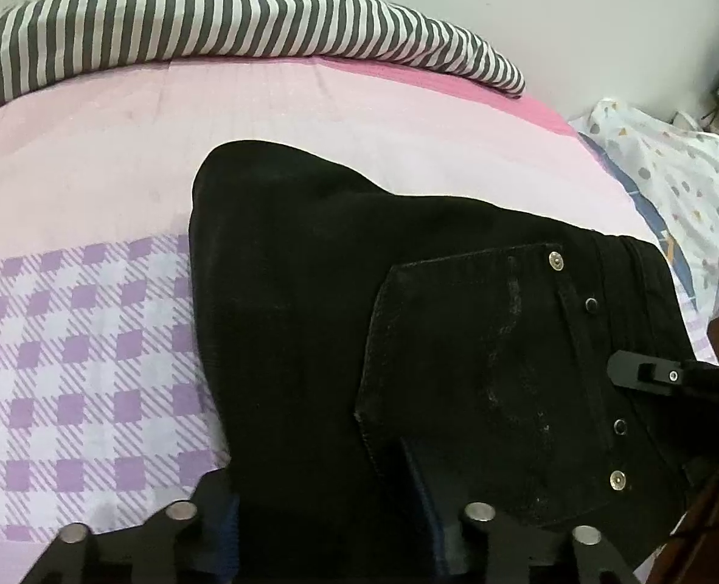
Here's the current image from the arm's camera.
Find the distance between the spot at pixel 79,348 and the camera. No need to be exact.
5 in.
How far back from the lens is the spot at pixel 578,303? No need to be exact.
6 in.
The spot at pixel 175,274 is how far from the camera? No need to be exact.
6 in.
depth of the spot at pixel 209,53
No need to be exact.
12 in.
